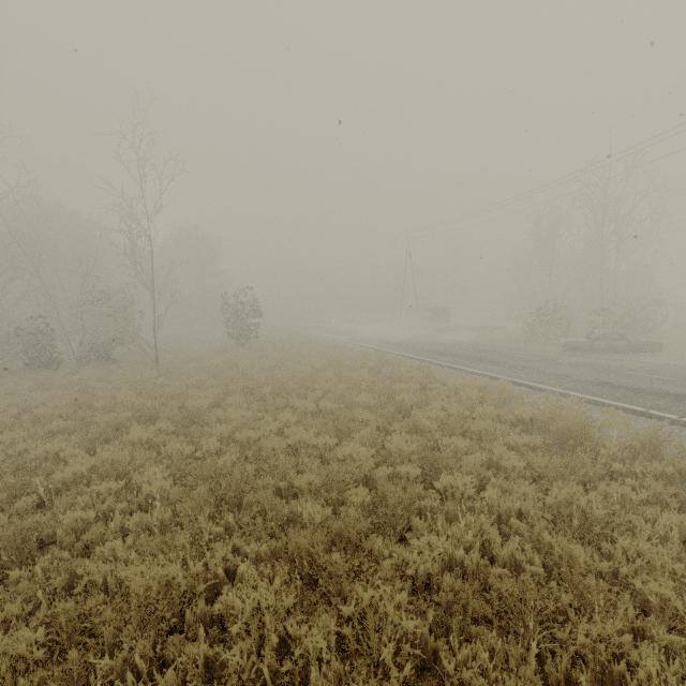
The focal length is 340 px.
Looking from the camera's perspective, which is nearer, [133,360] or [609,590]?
[609,590]

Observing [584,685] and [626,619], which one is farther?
[626,619]

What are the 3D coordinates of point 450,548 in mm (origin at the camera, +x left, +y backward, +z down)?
(-1293, -4117, 2464)

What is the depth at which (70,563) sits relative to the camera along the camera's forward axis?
165 inches

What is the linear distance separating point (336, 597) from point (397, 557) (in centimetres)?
80

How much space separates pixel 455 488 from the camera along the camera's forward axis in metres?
5.29

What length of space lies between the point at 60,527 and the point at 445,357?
16.2 m

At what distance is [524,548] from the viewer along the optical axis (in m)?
4.04

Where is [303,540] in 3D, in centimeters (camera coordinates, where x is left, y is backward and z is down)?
(46, -404, 233)

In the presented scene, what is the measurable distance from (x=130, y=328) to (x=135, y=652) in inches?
706

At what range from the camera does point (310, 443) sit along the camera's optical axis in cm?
733

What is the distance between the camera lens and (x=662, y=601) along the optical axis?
3.30m

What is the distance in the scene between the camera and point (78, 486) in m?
6.44

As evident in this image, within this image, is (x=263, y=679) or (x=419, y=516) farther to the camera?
(x=419, y=516)

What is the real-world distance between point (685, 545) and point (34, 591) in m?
7.88

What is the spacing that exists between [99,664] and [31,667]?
54cm

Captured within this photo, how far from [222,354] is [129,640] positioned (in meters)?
22.3

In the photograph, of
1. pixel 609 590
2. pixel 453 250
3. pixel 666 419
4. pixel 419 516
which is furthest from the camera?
pixel 453 250

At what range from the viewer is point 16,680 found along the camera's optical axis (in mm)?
3020

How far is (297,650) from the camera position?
2.93m

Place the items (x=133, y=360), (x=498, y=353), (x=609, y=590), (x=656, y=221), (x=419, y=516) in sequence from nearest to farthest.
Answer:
(x=609, y=590), (x=419, y=516), (x=498, y=353), (x=133, y=360), (x=656, y=221)

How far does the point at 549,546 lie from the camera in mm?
3887

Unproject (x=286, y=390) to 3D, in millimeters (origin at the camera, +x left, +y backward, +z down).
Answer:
(1961, -11953, 1662)
